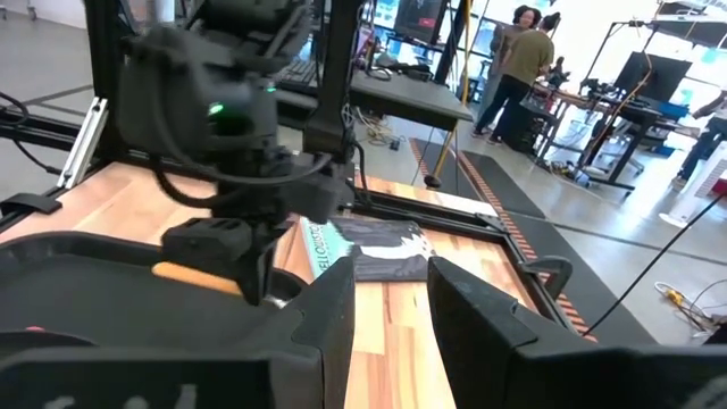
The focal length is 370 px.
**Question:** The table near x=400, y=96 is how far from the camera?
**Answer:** approximately 101.1 centimetres

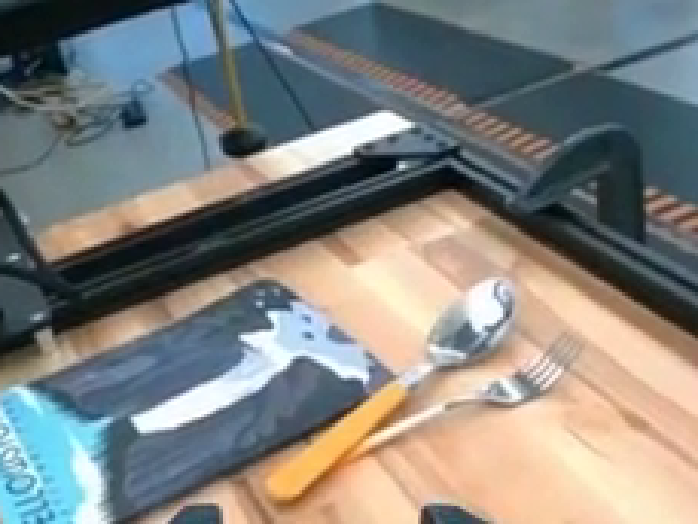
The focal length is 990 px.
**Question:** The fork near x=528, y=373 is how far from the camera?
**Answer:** approximately 51.6 centimetres

